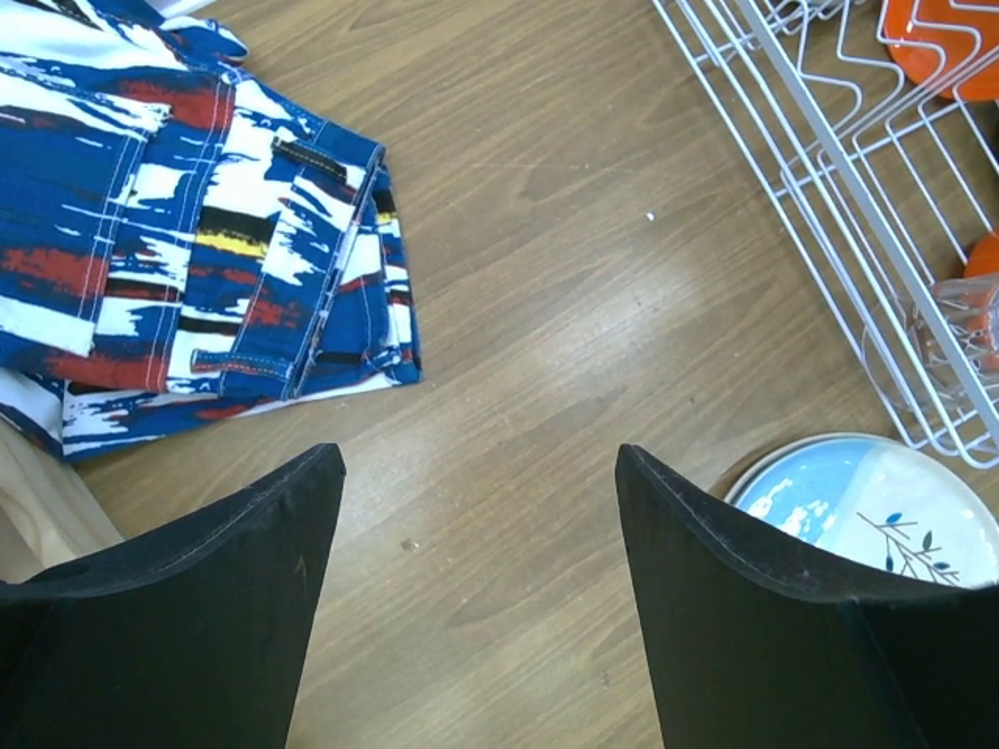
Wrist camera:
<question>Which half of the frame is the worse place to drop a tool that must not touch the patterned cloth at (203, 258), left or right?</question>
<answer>Left</answer>
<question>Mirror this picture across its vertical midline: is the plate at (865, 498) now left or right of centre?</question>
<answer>Left</answer>
